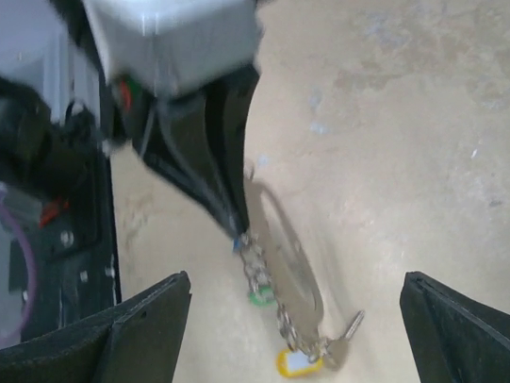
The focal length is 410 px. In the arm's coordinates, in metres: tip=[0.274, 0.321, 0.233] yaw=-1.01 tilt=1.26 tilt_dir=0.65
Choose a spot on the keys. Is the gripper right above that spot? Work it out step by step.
Keys: at (297, 363)
Spot straight below the gripper: (364, 332)
Offset right in the image ≈ -0.055 m
Offset up in the image ≈ -0.024 m
Image right, in the arm's axes = (cos(yaw), sin(yaw)) = (cos(-1.01), sin(-1.01)) = (0.532, -0.847)
Image up, in the arm's axes = (-sin(yaw), cos(yaw)) = (0.847, 0.532)
Move = offset right * image right + offset up * image up = -0.055 * (0.532, -0.847) + (-0.024) * (0.847, 0.532) = (-0.050, 0.034) m
Goal = tip + move = (0.274, 0.321) + (-0.050, 0.034) = (0.224, 0.355) m
Distance to move = sqrt((-0.050)^2 + 0.034^2) = 0.060 m
Lined up (within 0.02 m)? 0.060 >= 0.02, so no
